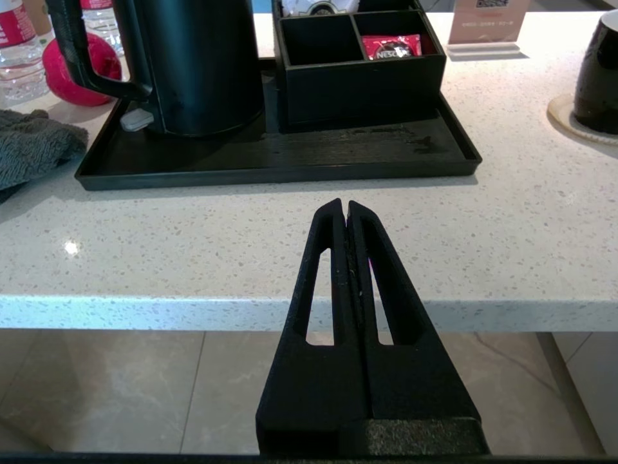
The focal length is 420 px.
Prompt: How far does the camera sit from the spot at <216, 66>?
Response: Roughly 0.385 m

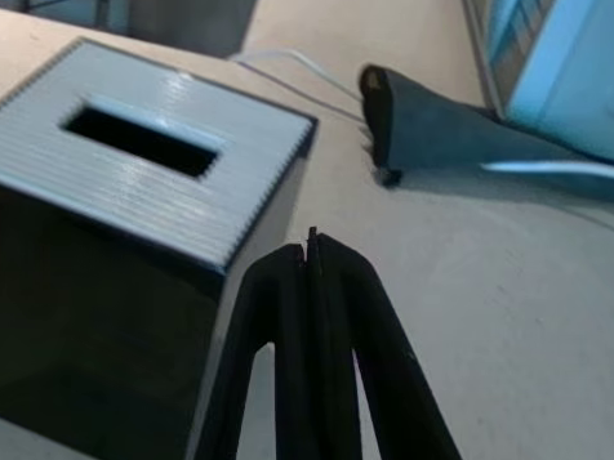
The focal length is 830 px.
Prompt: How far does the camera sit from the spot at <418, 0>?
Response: Roughly 0.931 m

